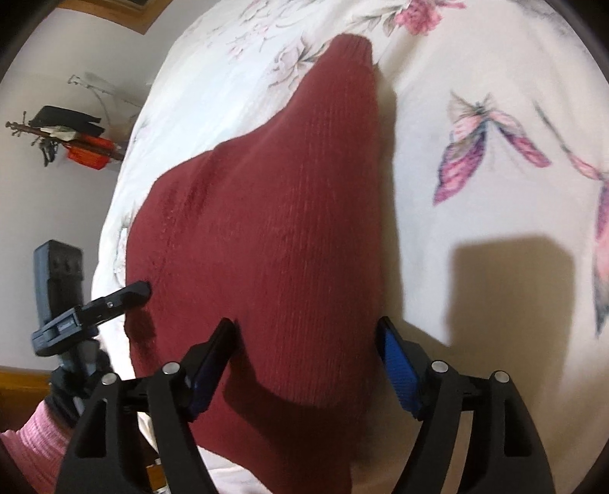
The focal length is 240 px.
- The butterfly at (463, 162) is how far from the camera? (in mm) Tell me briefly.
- Measured from the camera, the butterfly at (463, 162) is 122 millimeters away.
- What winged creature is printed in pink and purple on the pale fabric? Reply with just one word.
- Butterfly
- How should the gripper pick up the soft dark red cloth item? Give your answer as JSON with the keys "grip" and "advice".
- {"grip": "gentle pinch", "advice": "Close the fingers on a fold of the fabric and lift slowly, without catching the sheet underneath."}
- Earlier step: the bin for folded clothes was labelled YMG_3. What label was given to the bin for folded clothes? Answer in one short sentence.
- The bin for folded clothes was labelled YMG_3.
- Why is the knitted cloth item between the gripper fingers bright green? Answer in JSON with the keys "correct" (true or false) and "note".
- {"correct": false, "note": "The cloth item between the fingers is not green; it is dark red."}
